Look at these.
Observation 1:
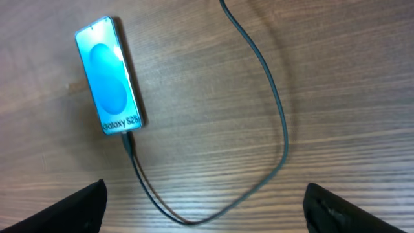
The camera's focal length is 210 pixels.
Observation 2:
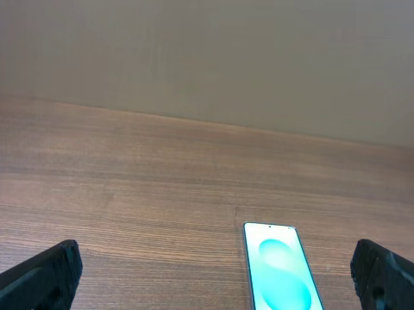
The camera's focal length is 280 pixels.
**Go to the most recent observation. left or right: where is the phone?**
Right

